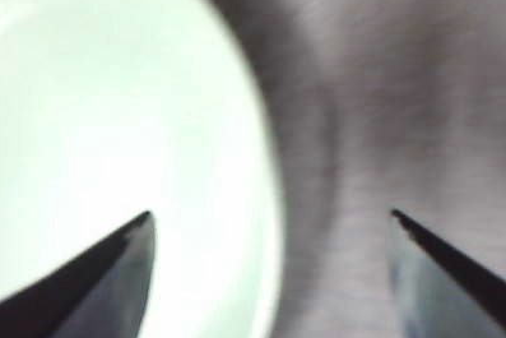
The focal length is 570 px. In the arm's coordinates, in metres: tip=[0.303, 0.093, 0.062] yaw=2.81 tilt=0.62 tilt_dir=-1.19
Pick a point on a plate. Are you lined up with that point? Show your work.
Plate: pixel (56, 89)
Going straight down, the gripper lands at: (346, 208)
Offset right in the image ≈ -0.125 m
Offset up in the image ≈ 0.044 m
Image right, in the arm's axes = (cos(yaw), sin(yaw)) = (cos(2.81), sin(2.81)) = (-0.946, 0.326)
Image up, in the arm's axes = (-sin(yaw), cos(yaw)) = (-0.326, -0.946)
Move = offset right × image right + offset up × image up = -0.125 × (-0.946, 0.326) + 0.044 × (-0.326, -0.946) = (0.104, -0.082) m
Goal = tip + move = (0.303, 0.093) + (0.104, -0.082) = (0.407, 0.011) m
Distance to move = √(0.104² + (-0.082)²) = 0.132 m
Lined up (within 0.02 m)? 0.132 ≥ 0.02, so no
